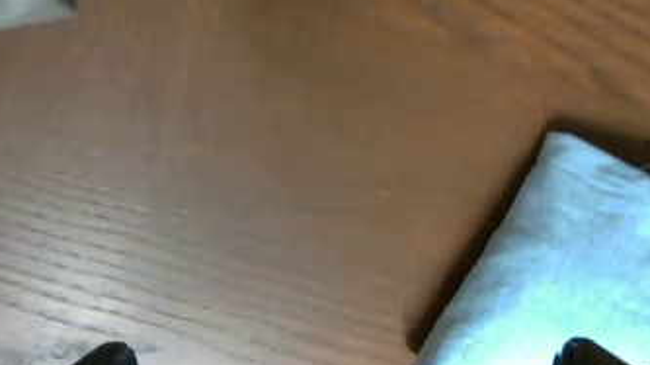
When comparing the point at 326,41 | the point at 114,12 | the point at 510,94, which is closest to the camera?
the point at 114,12

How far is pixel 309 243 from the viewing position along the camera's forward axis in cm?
31.6

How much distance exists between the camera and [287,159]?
0.31 meters

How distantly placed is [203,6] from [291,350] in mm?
172

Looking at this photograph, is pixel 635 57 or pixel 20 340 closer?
pixel 20 340

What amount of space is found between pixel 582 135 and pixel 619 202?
0.170ft

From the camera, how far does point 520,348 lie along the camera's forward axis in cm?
29.4

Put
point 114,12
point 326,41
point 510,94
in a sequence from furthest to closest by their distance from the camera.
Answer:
point 510,94
point 326,41
point 114,12

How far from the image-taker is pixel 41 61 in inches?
11.04

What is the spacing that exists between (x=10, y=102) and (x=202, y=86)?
0.08 metres

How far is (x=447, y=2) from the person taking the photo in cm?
31.2

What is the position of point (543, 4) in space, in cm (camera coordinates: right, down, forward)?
(11.4, -9.3, 32.2)

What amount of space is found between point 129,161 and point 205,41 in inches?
2.56

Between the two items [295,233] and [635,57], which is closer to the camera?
[295,233]

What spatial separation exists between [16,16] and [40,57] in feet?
0.18

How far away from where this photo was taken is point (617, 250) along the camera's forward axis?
29.5 cm

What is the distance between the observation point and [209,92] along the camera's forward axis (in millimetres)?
296

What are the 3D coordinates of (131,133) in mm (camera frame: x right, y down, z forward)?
(-88, -23, 293)

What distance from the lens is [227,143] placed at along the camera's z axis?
11.87 inches

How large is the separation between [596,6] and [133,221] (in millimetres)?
260

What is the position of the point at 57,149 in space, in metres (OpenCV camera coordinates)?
(-0.120, -0.015, 0.287)

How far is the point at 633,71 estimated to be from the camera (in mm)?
338

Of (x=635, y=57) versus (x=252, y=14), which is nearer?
(x=252, y=14)
